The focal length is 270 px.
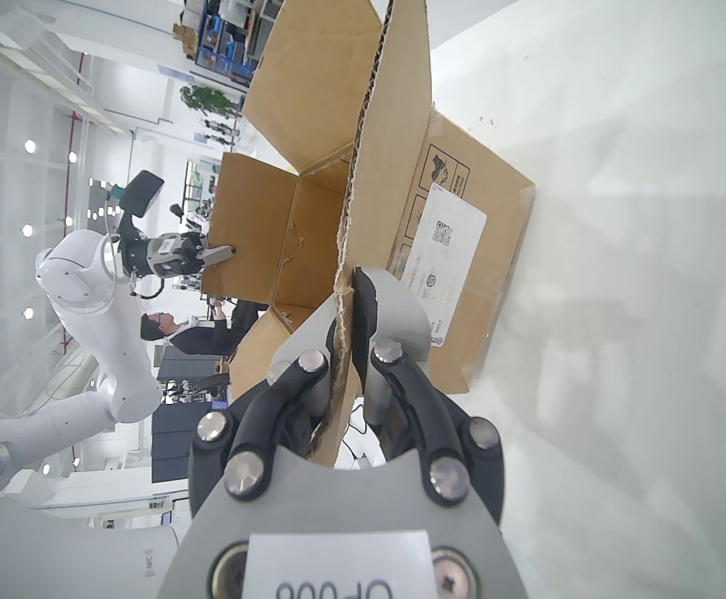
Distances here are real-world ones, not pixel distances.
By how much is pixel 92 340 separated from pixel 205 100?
18.526 feet

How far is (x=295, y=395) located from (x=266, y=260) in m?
0.415

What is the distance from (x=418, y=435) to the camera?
0.067m

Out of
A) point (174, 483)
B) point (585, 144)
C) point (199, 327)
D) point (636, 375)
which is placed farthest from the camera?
point (174, 483)

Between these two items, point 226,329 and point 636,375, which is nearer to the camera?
point 636,375

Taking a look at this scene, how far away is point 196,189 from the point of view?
18.792ft

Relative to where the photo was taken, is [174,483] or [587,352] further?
[174,483]

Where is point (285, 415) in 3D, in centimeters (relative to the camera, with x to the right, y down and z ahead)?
(-1.9, 3.5, 7.3)

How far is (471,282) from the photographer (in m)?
0.262

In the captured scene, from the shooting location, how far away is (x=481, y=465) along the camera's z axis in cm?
6.4

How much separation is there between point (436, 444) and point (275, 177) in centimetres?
45.1

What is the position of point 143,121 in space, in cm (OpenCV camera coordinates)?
(-420.2, -331.9, 517.6)

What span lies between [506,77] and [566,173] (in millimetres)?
161

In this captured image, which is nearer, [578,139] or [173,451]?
[578,139]

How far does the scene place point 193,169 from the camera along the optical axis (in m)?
5.771

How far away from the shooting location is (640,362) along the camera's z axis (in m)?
0.191

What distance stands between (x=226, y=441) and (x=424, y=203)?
0.195m

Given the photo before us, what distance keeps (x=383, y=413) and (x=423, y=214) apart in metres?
0.163

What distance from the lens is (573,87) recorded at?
0.249 m

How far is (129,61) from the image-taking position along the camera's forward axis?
12.168 feet

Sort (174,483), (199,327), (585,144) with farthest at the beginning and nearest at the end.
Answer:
(174,483) > (199,327) > (585,144)

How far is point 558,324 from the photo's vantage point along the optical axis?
0.247 metres

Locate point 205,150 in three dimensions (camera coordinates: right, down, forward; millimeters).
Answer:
(-3228, -2964, 5796)
